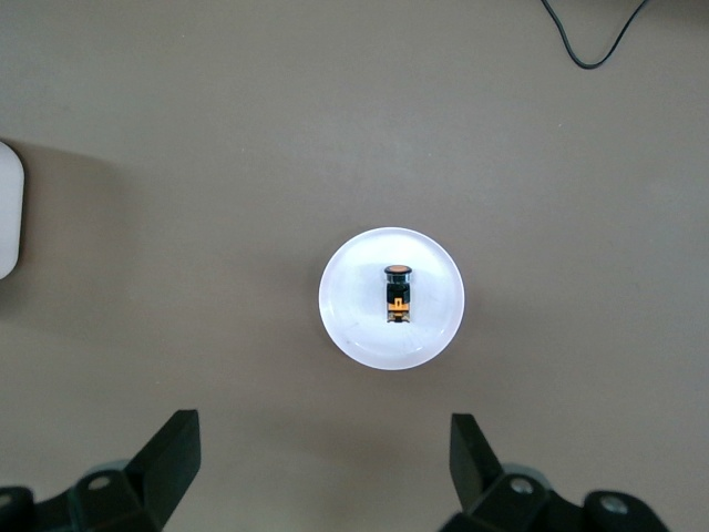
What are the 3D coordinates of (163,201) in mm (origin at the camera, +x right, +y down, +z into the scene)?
(-262, -90, 577)

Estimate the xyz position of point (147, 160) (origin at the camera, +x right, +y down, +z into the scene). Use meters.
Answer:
(-0.281, -0.145, 0.572)

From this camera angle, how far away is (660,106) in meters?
0.508

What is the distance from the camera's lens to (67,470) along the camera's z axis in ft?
2.105

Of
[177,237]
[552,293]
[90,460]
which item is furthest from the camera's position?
[90,460]

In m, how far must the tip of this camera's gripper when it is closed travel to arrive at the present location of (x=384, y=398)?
0.439

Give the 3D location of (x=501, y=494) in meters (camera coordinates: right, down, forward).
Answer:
(0.035, 0.055, 0.102)

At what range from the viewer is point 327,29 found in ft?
1.743

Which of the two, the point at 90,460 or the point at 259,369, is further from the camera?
the point at 90,460

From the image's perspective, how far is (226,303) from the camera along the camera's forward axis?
23.11 inches

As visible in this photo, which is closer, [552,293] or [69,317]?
[552,293]

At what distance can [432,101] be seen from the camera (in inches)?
20.89

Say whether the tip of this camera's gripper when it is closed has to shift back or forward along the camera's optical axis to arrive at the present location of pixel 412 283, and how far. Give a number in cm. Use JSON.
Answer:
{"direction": "forward", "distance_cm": 39.3}

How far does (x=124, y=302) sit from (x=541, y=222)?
1.877 feet

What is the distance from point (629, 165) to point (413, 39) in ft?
1.005

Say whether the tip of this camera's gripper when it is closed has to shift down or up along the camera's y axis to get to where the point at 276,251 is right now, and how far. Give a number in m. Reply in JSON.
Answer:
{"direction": "up", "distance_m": 0.082}

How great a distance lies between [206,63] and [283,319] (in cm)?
34.9

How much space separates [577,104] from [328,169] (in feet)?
1.033

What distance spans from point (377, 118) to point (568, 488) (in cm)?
55.4

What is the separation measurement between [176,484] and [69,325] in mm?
601

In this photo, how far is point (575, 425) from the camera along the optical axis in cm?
56.4

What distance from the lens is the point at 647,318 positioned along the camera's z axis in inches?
21.23

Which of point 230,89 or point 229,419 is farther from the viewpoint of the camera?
point 229,419

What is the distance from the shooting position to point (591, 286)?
0.541 m

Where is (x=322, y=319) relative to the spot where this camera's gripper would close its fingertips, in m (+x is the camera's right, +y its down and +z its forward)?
(-0.034, 0.008, 0.394)

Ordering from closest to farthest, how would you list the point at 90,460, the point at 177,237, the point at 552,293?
the point at 552,293 → the point at 177,237 → the point at 90,460

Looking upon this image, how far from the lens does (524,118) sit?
523 millimetres
